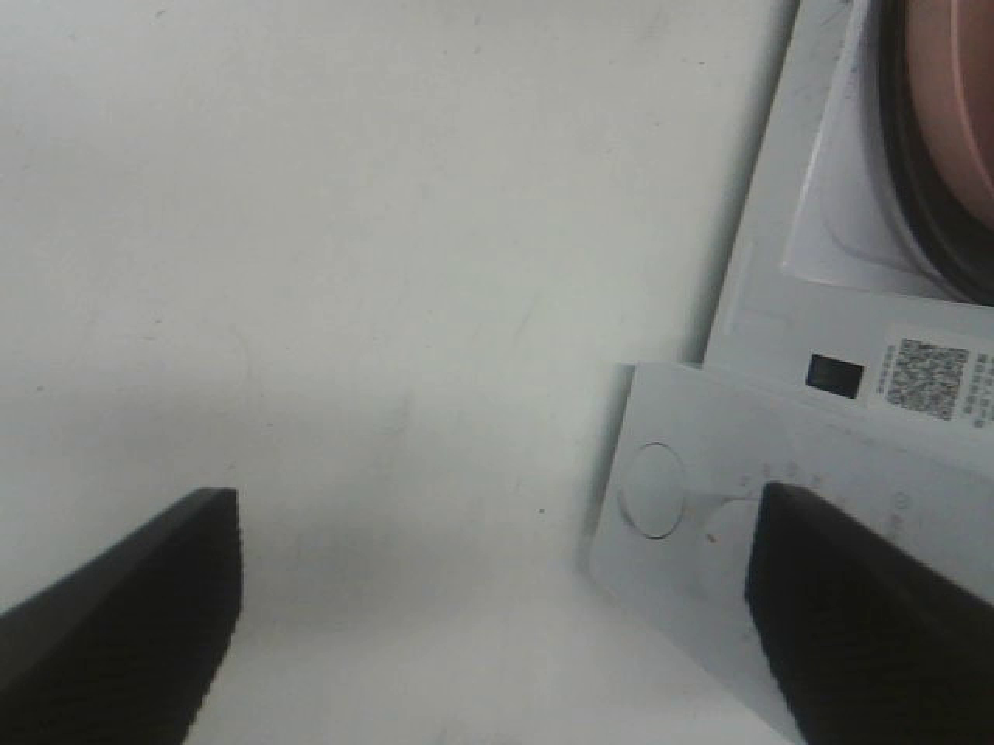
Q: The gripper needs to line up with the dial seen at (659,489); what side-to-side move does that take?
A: About 6.5 cm right.
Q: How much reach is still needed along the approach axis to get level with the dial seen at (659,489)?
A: Roughly 15.5 cm ahead of the tips.
